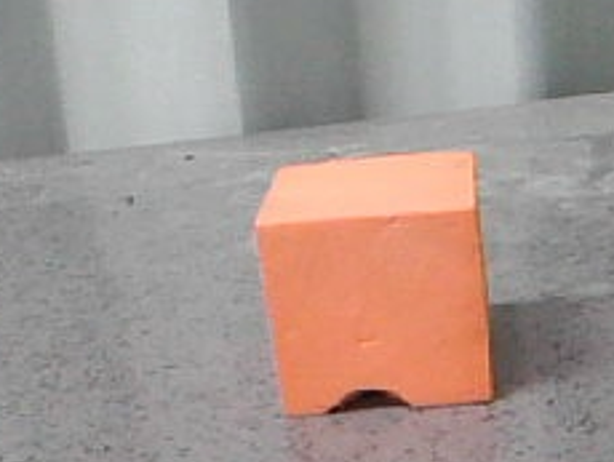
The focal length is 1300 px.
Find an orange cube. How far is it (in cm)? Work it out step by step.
Pixel: (377, 279)
Opposite edges: (265, 294), (486, 274)
Size in pixels = sqrt((486 - 265)^2 + (294 - 274)^2) = 222 px
Actual size ≈ 6.1 cm
Distance from the camera = focal length * actual size / size in pixels = 1300 * 6.1 / 222 = 35.7 cm
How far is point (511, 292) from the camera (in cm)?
45.5
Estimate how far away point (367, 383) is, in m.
0.371
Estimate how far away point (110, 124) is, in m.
0.735
